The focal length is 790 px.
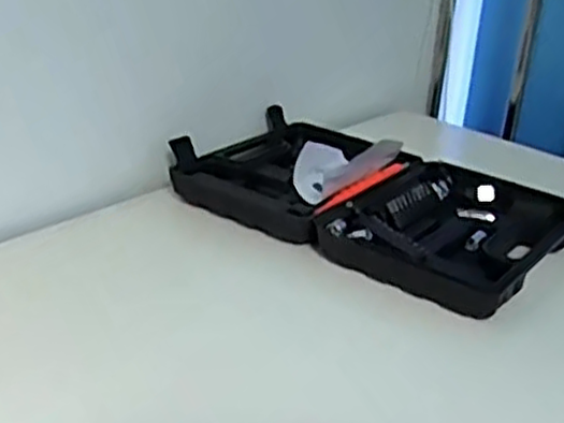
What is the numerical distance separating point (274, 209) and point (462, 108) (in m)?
0.58

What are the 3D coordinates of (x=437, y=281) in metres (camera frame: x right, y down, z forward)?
(0.119, 0.054, 0.602)

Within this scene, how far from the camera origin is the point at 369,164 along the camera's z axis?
0.74m

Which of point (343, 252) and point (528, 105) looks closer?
point (343, 252)

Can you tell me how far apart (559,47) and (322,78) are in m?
0.34

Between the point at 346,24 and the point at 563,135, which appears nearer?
the point at 563,135

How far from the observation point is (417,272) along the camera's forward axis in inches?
24.14

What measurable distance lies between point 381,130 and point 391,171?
38.2 cm

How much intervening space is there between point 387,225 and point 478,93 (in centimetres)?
54.6

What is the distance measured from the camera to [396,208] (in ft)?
2.33

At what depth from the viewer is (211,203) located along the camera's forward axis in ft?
2.40

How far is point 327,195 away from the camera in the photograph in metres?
0.73

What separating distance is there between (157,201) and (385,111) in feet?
1.69

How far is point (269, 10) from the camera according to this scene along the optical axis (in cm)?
120.3

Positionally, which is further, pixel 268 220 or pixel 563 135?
pixel 563 135

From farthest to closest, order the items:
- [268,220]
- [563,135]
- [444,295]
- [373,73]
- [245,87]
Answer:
[373,73], [563,135], [245,87], [268,220], [444,295]

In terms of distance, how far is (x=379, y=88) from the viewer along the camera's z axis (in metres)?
1.15

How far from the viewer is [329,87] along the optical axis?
1180 millimetres

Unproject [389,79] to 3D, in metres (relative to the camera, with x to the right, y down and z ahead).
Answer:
(0.154, -0.189, 1.136)

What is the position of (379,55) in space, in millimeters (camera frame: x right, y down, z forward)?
(139, -223, 1128)

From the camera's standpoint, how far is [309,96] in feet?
3.90

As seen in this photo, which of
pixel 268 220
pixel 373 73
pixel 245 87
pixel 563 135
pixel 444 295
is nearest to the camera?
pixel 444 295

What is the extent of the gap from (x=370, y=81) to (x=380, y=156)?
0.42m
